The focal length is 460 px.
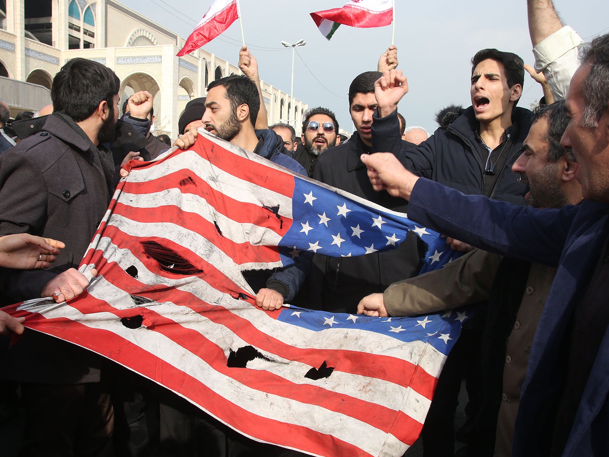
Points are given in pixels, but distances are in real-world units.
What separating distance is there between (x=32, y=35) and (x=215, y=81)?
34348 millimetres

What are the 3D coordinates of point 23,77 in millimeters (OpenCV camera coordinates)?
(-16702, -8968, 26941)

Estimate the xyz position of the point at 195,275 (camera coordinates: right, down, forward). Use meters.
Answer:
(-0.64, 0.27, 2.65)

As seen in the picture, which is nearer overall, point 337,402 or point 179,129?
point 337,402

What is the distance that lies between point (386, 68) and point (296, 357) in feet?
6.63

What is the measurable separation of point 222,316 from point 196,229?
55 centimetres

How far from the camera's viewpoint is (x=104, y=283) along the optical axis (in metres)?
2.46

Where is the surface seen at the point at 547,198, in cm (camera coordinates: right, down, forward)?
(106, -13, 208)

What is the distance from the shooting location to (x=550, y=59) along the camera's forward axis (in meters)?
2.77

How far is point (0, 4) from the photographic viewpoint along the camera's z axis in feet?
104

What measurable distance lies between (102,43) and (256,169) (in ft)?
125

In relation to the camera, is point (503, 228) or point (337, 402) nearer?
point (503, 228)

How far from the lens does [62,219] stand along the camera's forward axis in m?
2.50

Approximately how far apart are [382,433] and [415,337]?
0.50 m

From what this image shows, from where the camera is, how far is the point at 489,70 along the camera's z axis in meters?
3.26

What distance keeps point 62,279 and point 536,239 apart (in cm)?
219

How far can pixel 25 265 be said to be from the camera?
2201mm

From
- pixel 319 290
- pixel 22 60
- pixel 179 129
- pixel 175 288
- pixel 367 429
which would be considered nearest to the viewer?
pixel 367 429

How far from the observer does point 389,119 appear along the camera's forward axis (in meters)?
2.78

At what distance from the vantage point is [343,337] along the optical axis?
2473 mm

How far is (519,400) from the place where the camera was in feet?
5.18

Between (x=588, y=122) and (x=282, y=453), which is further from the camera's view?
(x=282, y=453)

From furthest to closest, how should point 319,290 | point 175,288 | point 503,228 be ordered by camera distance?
point 319,290, point 175,288, point 503,228
